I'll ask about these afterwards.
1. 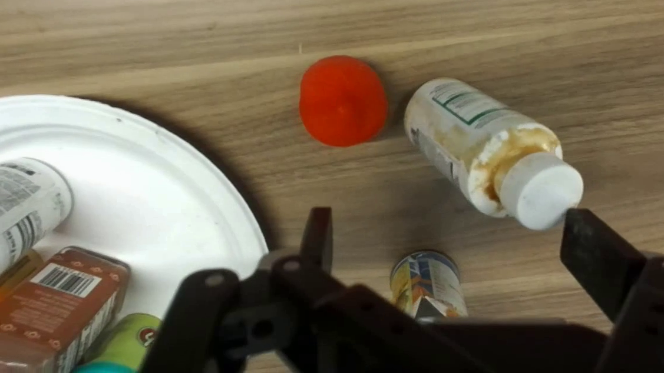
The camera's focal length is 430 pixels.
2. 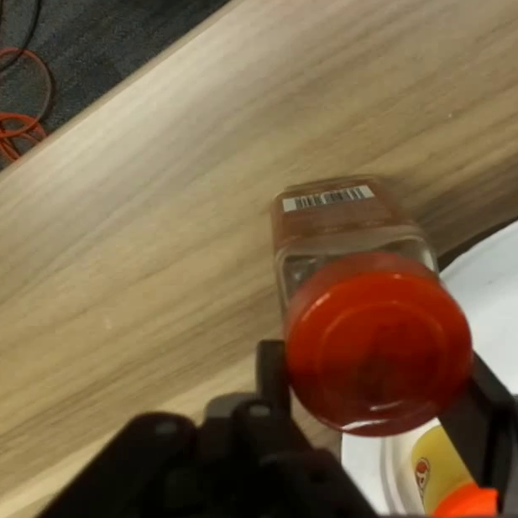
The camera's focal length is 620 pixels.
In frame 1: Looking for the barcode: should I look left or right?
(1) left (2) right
(1) left
